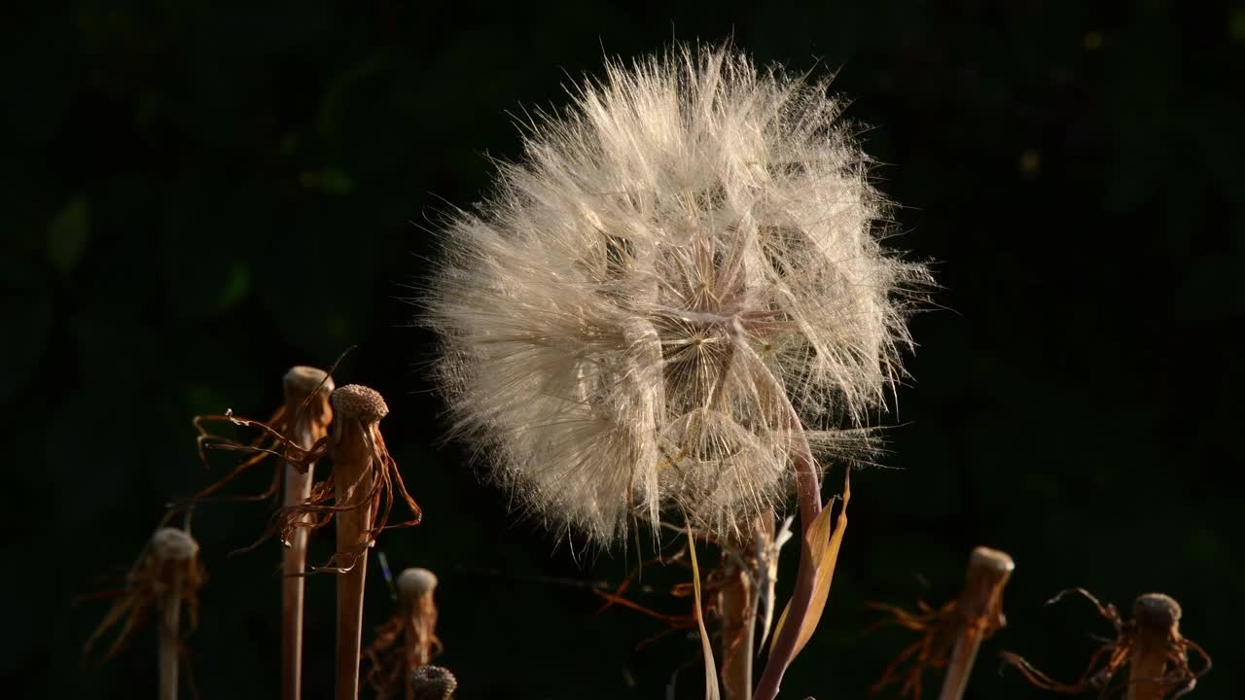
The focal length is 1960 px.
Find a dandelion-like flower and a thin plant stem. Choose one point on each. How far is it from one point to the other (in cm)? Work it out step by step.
Dandelion-like flower: pixel (669, 296), depth ≈ 31.4 cm
Thin plant stem: pixel (742, 607), depth ≈ 32.3 cm
Offset in the image plane ≈ 5.2 cm
Depth offset = 32.3 - 31.4 = 0.9 cm
Total distance = √(offset in the image plane² + depth offset²) = √(5.2² + 0.9²) = 5.3 cm
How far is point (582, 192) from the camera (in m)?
0.32
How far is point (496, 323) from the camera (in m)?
0.31
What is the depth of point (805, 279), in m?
0.32
